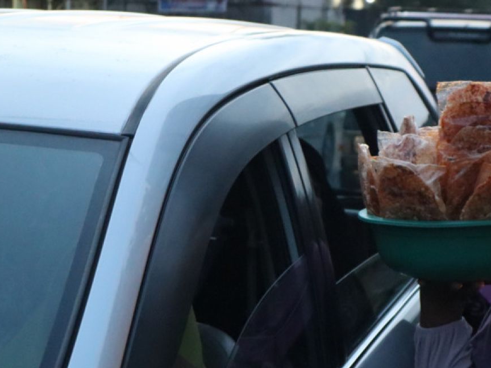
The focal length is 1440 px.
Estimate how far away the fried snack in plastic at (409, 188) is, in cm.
220.4
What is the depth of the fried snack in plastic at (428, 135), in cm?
234.3
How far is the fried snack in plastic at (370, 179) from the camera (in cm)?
228.1
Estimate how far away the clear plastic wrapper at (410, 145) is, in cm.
226.0
